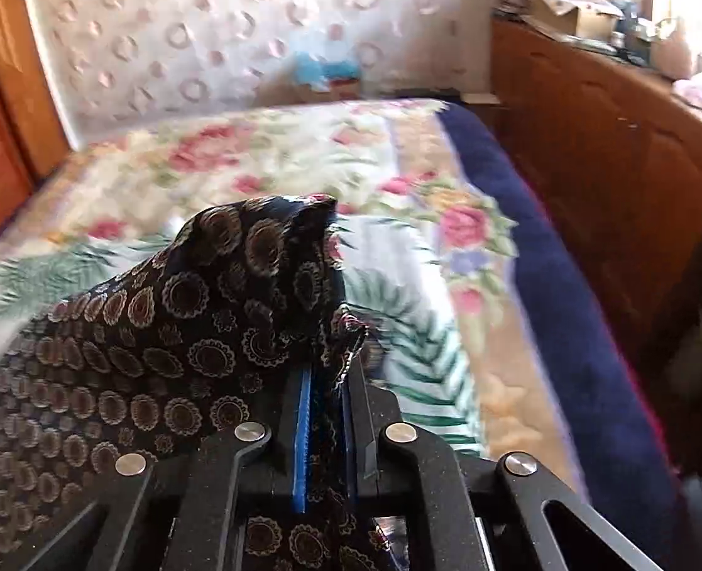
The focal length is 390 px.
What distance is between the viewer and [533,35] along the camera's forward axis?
1218mm

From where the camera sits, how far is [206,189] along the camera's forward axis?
34.16 inches

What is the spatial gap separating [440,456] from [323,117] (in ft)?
3.948

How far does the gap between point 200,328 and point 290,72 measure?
1.841 metres

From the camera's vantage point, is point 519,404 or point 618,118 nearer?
point 519,404

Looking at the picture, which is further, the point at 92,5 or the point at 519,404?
the point at 92,5

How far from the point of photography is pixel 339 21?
1.491 m

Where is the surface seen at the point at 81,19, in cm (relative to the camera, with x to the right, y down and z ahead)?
(-133.1, -131.3, 124.2)

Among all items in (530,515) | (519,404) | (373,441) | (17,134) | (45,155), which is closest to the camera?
(530,515)

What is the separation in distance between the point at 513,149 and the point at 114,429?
187.4 centimetres

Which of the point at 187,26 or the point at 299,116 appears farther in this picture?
the point at 187,26

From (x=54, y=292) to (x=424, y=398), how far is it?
32.4cm

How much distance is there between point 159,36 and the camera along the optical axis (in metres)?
1.416

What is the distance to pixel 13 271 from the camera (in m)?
0.308

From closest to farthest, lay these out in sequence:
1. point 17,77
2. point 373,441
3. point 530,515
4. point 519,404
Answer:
1. point 530,515
2. point 373,441
3. point 519,404
4. point 17,77

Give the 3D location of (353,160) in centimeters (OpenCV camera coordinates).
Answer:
(0.8, -30.4, 91.6)

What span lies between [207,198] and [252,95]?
1.145 metres

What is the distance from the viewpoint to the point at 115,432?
15.0cm

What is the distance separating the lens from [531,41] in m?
1.250

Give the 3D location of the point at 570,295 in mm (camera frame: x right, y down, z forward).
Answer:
(372, 21, 583)

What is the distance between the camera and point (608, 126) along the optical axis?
966 mm

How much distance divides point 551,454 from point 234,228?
462 mm

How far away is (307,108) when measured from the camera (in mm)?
1203
